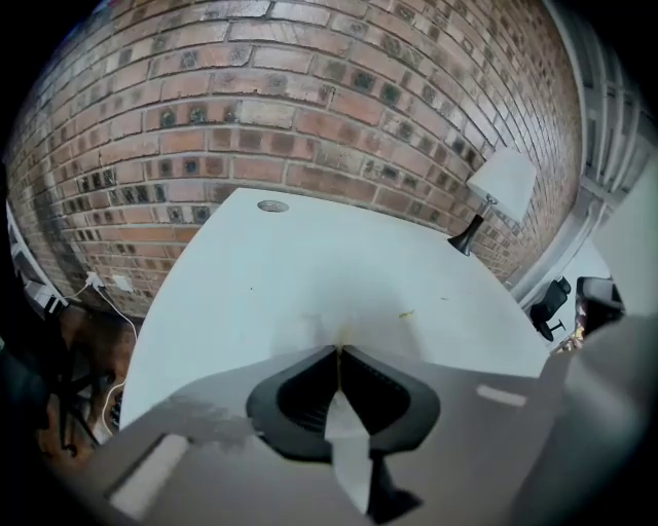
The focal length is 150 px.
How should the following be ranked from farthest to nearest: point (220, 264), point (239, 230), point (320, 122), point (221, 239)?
point (320, 122) > point (239, 230) > point (221, 239) > point (220, 264)

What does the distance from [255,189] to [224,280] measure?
0.900 ft

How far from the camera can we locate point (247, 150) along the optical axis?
0.853ft

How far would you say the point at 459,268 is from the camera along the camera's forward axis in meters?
0.326

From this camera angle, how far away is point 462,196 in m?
0.443

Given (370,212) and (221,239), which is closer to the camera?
(221,239)

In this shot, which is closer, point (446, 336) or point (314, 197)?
point (446, 336)

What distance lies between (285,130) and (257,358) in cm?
38.4

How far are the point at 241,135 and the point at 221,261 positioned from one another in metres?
0.288

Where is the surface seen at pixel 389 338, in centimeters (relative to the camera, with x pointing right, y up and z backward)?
(5.5, -7.0, -14.2)

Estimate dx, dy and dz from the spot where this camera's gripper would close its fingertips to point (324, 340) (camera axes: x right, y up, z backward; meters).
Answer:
(-0.015, -0.008, -0.015)

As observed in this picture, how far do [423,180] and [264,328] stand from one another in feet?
1.699

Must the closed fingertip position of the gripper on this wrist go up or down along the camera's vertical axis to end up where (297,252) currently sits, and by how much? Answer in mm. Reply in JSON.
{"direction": "up", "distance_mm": 73}

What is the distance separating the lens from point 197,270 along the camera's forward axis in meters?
0.131

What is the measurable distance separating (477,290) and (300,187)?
0.476 m

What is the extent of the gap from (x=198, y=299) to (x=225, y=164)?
320mm

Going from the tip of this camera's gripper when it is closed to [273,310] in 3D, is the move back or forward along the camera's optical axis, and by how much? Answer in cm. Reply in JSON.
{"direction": "forward", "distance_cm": 2.1}

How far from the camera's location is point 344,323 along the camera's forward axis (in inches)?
5.60

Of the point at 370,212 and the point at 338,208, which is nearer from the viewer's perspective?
the point at 338,208

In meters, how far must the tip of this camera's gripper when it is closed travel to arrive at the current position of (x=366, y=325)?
0.045

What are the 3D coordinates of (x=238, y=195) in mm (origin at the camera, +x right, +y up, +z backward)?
(-193, 147, -272)

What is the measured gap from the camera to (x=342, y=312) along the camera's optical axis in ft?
0.493

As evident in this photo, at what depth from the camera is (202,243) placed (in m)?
0.156

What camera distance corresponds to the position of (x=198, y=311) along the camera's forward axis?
0.105m

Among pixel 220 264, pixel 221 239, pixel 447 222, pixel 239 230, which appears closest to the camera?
pixel 220 264

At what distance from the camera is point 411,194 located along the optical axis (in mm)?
414

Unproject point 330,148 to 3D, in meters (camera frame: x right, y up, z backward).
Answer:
(-0.006, 0.266, -0.297)
